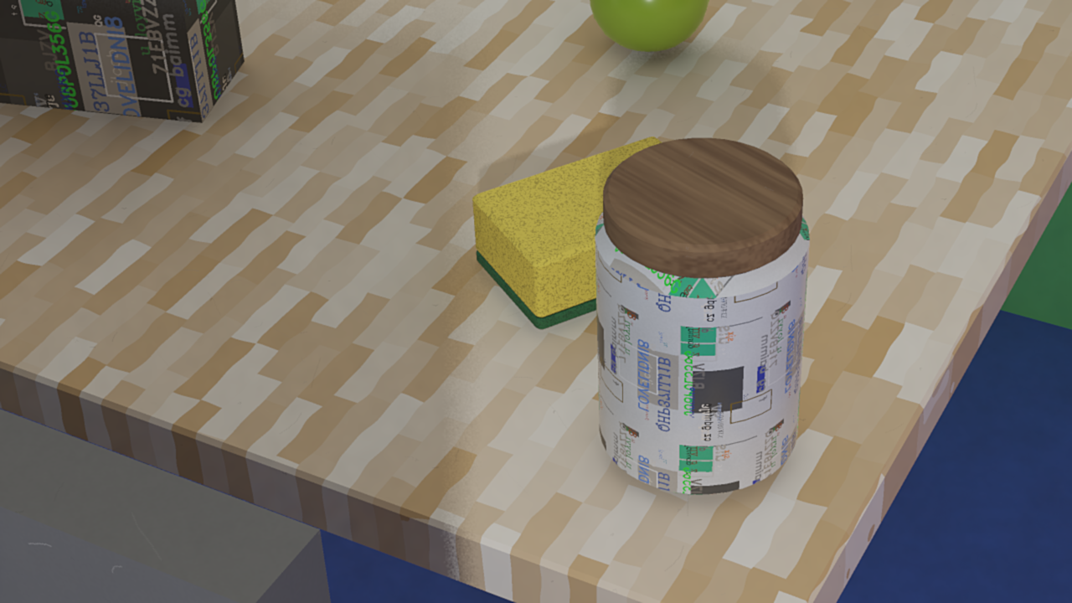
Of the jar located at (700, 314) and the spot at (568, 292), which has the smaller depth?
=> The jar located at (700, 314)
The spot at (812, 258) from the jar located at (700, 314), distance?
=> Approx. 19.6 centimetres
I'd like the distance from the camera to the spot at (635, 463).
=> Approx. 74.2 centimetres
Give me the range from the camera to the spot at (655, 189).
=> Approx. 70.0 centimetres
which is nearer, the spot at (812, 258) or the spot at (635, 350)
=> The spot at (635, 350)
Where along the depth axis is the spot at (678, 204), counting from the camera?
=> Approx. 69.2 centimetres
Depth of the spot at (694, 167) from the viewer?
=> Approx. 71.1 centimetres
